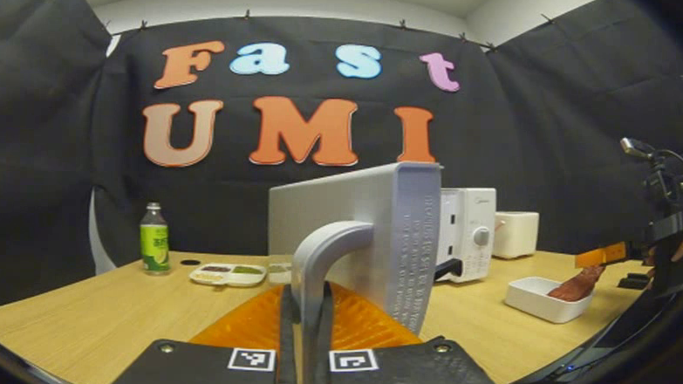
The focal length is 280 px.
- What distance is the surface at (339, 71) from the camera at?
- Around 96.7 cm.
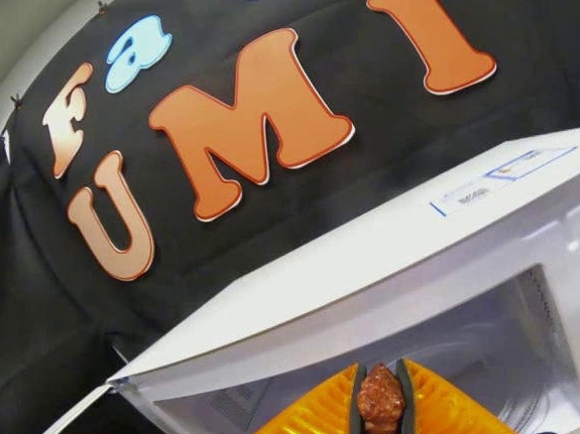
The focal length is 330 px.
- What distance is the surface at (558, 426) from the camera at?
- Around 12.3 cm.
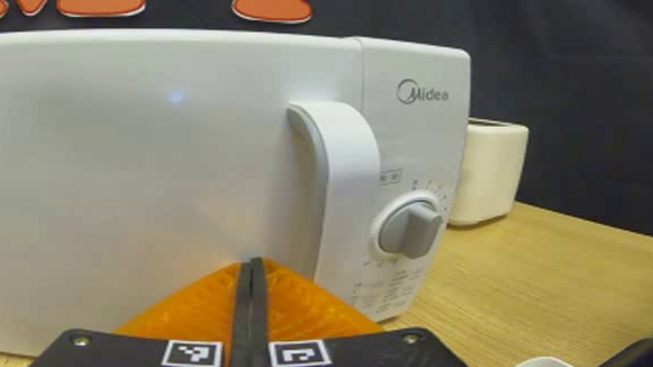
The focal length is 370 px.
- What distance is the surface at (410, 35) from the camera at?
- Around 59.8 cm.
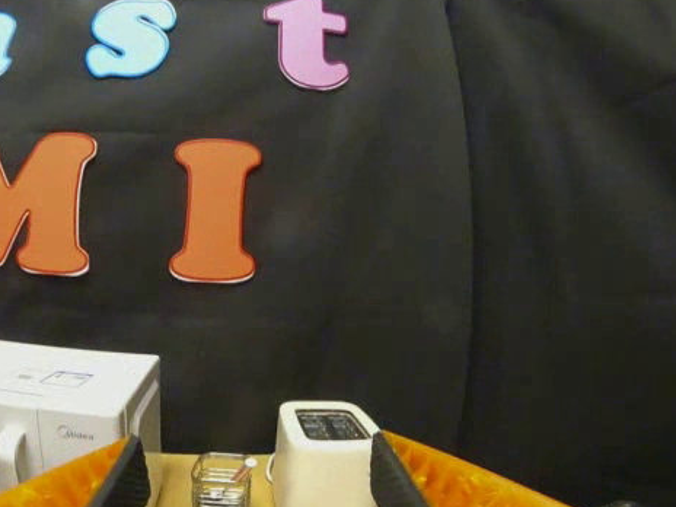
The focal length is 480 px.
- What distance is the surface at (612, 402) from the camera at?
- Around 62.4 cm.
